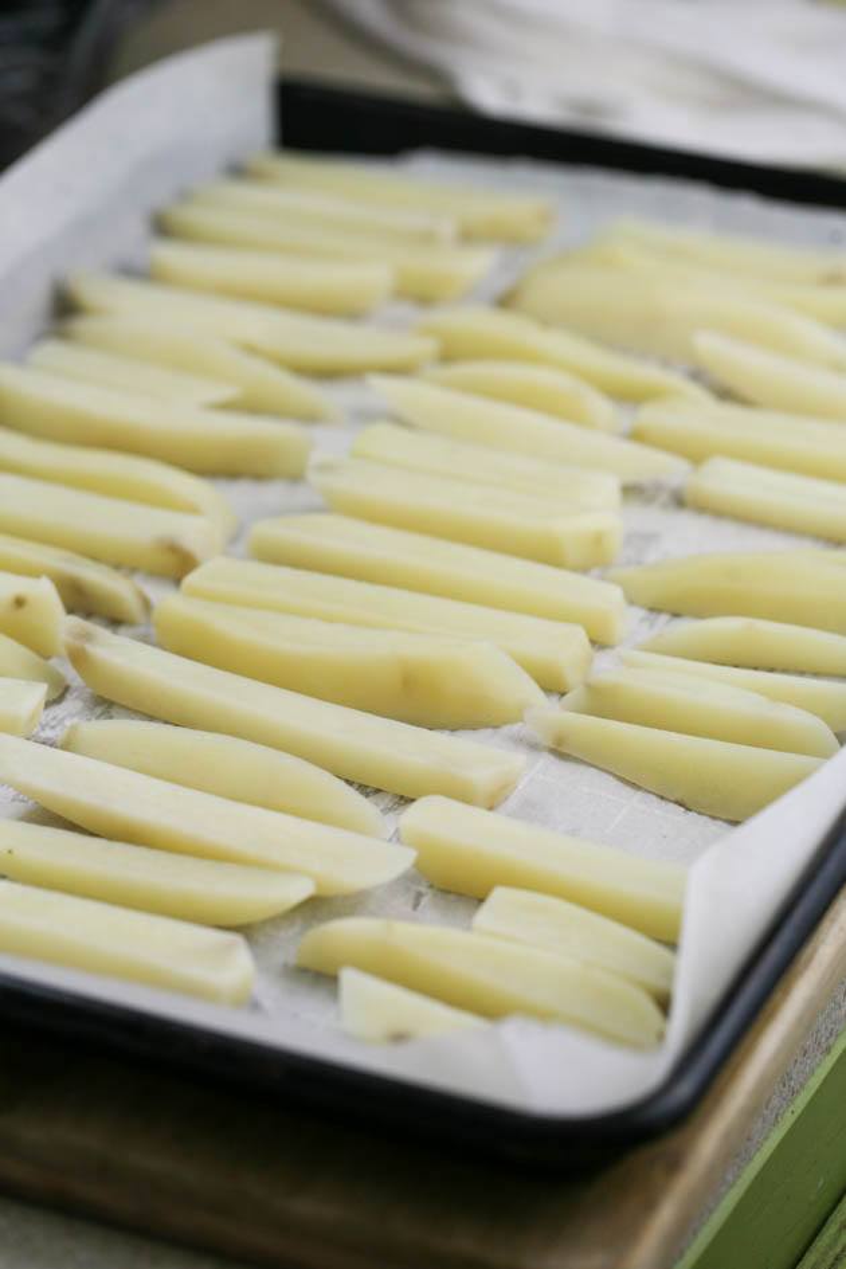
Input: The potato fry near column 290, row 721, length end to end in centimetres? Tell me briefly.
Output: Somewhere around 9.5 cm.
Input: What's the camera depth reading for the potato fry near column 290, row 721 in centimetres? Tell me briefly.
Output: The potato fry near column 290, row 721 sits about 59.2 cm away.
